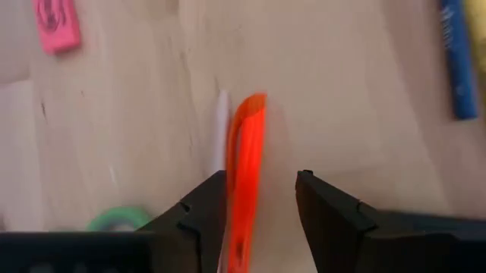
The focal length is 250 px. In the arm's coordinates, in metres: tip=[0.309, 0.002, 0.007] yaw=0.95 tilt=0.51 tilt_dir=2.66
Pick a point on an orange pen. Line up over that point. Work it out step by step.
Orange pen: at (244, 182)
Where the gripper would land: (264, 179)
Error right in the image ≈ -0.010 m
Error up in the image ≈ -0.001 m
Image right, in the arm's axes = (cos(yaw), sin(yaw)) = (cos(0.95), sin(0.95)) = (0.582, 0.813)
Image up, in the arm's axes = (-sin(yaw), cos(yaw)) = (-0.813, 0.582)
Move = error right × image right + error up × image up = -0.010 × (0.582, 0.813) + (-0.001) × (-0.813, 0.582) = (-0.005, -0.009) m
Target = tip + move = (0.309, 0.002) + (-0.005, -0.009) = (0.304, -0.007) m
Length of the move = √((-0.005)² + (-0.009)²) = 0.010 m
Lined up to begin with (within 0.02 m)? 0.010 < 0.02, so yes
